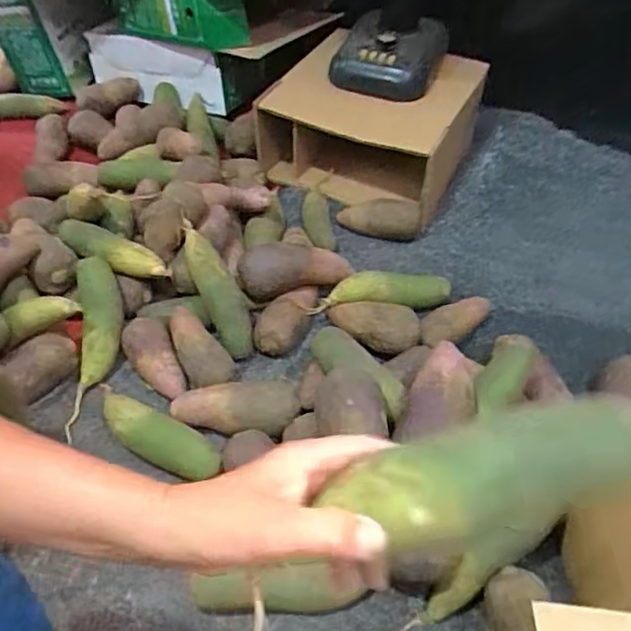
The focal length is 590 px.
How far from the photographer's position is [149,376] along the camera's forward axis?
82.0 cm

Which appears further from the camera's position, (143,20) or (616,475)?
(143,20)

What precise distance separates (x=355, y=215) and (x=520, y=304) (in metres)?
0.335

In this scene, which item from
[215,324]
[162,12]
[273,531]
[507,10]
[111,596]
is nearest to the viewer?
[273,531]

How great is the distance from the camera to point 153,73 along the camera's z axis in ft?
3.931

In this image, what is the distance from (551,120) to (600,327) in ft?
1.620

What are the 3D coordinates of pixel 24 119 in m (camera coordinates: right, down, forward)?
(-0.607, -0.409, 1.222)

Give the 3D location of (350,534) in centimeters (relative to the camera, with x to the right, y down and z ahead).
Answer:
(1.6, 10.3, 27.6)

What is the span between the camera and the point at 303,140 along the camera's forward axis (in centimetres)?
112.3

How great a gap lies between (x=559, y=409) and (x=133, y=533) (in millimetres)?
222

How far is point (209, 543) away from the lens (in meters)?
0.283

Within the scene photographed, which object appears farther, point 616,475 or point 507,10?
point 507,10

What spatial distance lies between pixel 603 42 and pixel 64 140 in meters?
1.066

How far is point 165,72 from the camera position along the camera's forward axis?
1183 millimetres

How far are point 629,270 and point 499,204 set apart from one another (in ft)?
0.859

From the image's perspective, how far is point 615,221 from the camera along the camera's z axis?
1089 mm

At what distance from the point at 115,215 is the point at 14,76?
1.988 ft

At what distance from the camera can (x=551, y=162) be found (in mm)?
1175

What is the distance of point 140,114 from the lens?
3.953ft

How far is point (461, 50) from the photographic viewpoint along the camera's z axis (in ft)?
3.578

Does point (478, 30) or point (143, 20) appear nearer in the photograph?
point (478, 30)

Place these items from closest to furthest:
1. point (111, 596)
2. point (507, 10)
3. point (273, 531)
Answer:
point (273, 531) → point (111, 596) → point (507, 10)

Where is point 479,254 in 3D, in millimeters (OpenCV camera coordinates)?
(293, -109, 1045)
